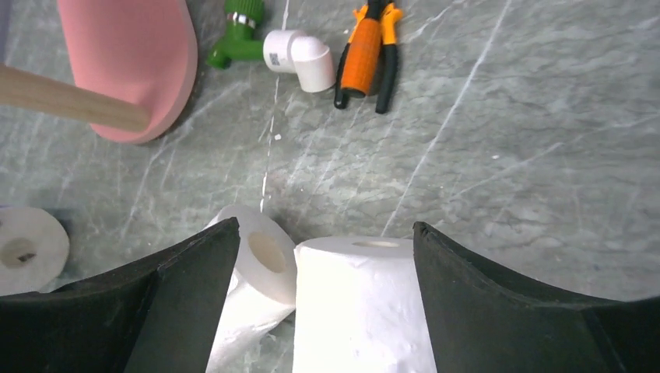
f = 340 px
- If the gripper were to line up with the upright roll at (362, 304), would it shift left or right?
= right
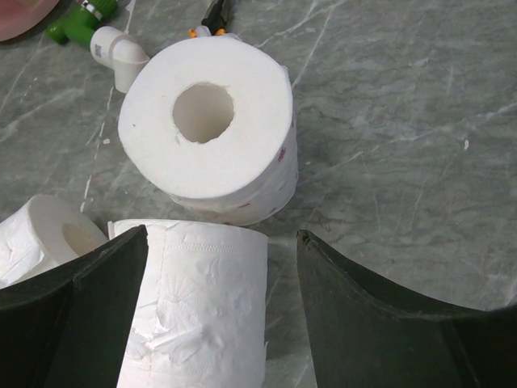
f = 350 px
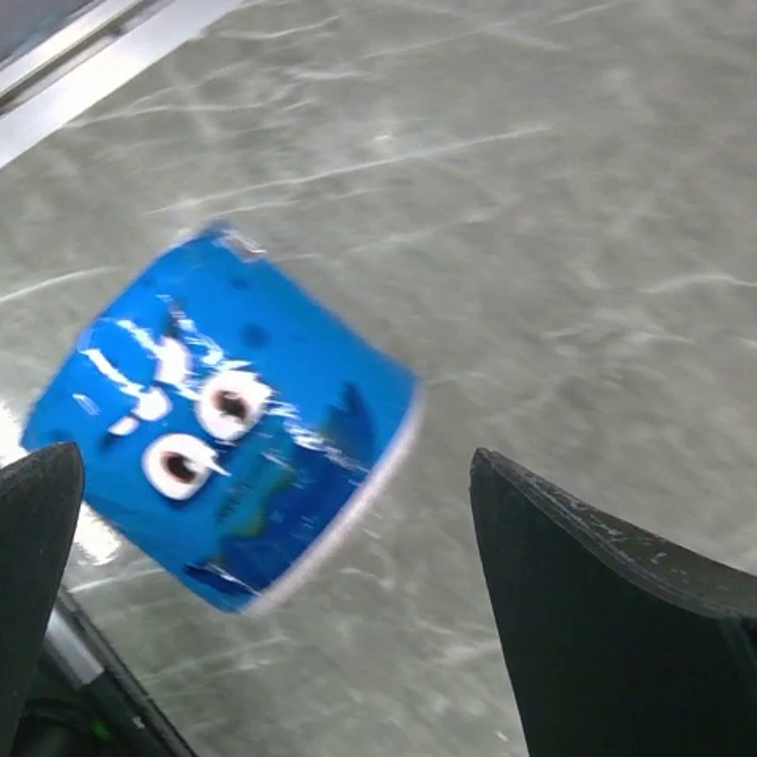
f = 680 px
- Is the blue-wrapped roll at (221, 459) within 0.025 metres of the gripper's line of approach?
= nope
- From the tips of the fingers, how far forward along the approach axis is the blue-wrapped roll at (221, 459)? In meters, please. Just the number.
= 0.032
